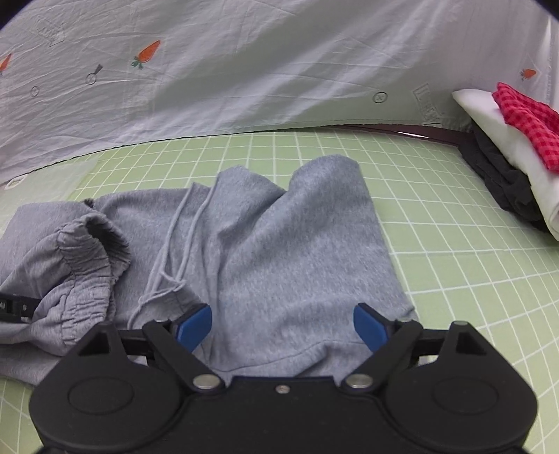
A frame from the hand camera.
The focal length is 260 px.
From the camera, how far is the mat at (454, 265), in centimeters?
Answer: About 23.3 cm
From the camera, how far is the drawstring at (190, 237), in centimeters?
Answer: About 21.9 cm
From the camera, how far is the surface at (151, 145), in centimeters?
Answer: About 41.2 cm
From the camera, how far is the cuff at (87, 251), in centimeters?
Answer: About 17.2 cm
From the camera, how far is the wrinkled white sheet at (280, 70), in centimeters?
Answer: About 38.2 cm
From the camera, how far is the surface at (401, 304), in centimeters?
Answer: About 17.6 cm
